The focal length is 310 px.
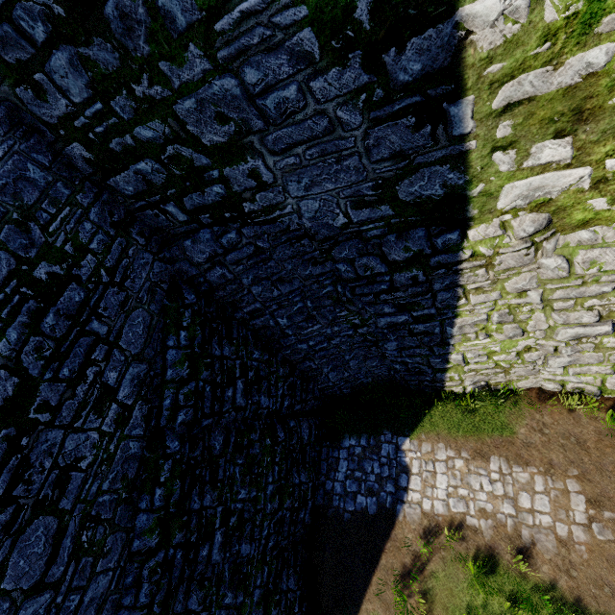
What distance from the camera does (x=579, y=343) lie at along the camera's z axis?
258 inches

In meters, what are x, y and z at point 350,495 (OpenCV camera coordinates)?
(1.23, 5.41, 8.86)

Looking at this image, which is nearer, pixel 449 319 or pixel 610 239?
pixel 610 239

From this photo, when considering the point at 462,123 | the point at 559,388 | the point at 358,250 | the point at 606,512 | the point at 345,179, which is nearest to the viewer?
the point at 462,123

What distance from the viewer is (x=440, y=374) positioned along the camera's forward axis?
8.38 m

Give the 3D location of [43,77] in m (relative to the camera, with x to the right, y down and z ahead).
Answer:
(-3.52, -3.07, 4.10)

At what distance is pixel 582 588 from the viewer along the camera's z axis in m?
6.23

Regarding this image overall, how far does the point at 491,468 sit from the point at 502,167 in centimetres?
722

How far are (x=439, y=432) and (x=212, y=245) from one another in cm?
777

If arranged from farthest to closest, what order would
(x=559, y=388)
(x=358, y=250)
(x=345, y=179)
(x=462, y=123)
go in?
1. (x=559, y=388)
2. (x=358, y=250)
3. (x=345, y=179)
4. (x=462, y=123)

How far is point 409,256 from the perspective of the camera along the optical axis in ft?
18.6

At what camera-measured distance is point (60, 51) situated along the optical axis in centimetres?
379

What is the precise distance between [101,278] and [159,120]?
294cm

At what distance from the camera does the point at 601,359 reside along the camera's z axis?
6691 millimetres

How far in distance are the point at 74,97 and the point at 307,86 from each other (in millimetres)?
3298

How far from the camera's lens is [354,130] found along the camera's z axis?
13.4ft

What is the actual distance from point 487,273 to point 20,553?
8504mm

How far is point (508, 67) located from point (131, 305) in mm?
6712

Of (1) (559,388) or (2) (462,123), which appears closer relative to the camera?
(2) (462,123)

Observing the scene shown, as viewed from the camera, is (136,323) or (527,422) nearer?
(136,323)

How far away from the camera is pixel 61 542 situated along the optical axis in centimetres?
470

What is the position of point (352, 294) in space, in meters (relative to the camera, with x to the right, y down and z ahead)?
(1.01, -0.29, 6.95)

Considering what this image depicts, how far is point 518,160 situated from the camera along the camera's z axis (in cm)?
409
